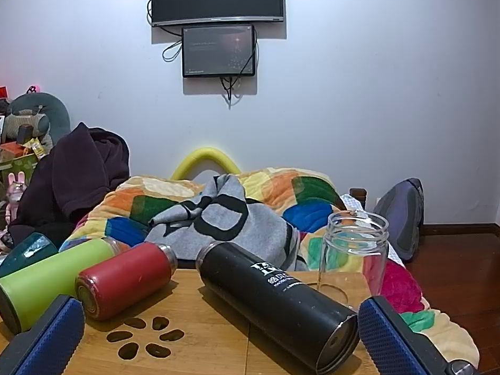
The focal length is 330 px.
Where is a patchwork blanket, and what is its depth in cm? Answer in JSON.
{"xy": [311, 195], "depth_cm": 98.9}
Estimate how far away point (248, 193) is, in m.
1.111
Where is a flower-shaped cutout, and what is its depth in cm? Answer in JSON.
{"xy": [147, 338], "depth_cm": 31.7}
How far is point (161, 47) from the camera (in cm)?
174.1
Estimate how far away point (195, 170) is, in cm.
196.2
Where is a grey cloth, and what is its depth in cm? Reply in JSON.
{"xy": [221, 222], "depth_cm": 68.9}
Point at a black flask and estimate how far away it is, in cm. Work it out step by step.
Pixel: (279, 307)
Opposite edges: (256, 327), (295, 278)
Span in the image = sqrt((295 - 256)^2 + (327 - 278)^2) = 63 px
Actual span ≈ 5.9 cm
Depth = focal length * actual span / span in the image = 330 * 5.9 / 63 = 30.9 cm
